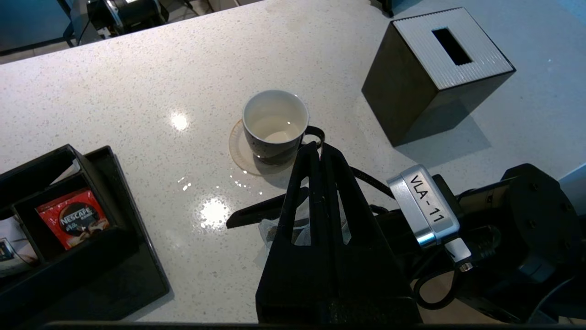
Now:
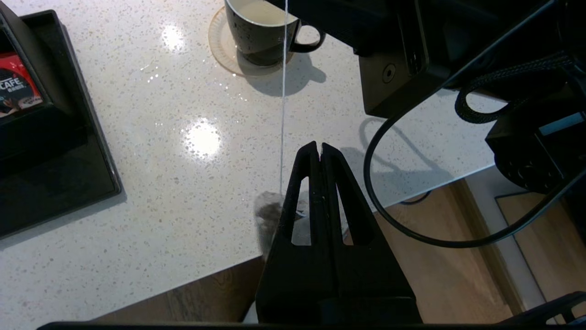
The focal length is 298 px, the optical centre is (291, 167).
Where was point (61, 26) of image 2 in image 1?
[114, 157]
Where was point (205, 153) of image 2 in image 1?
[237, 247]
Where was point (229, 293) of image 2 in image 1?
out of view
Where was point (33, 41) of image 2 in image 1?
[98, 176]
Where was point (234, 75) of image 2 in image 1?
[253, 176]
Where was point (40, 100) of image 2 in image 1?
[104, 222]
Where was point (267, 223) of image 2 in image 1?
hidden
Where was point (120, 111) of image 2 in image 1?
[163, 219]
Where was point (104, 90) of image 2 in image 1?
[149, 203]
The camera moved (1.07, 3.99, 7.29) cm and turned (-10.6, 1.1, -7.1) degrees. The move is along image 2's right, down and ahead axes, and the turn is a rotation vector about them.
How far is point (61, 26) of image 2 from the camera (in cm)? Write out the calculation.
Match in image 1: (114, 157)
Lens distortion: small
Without the rotation = (114, 157) rotated by (10.6, -1.1, 7.1) degrees = (107, 77)
Shift in y = 77 - 26 = 51 px
Pixels from centre = 77 - 167 = -90 px
Depth = (focal length · move down - pixels from centre · move ahead) / shift = (298 · 3.99 - (-90) · 7.29) / 51 = (1189.02 - (-656.1)) / 51 = 1845.12 / 51 = 36.2 cm
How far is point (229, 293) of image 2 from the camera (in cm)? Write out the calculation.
Match in image 1: out of view, so can't triangulate
Depth by eye ≈ 106.4 cm
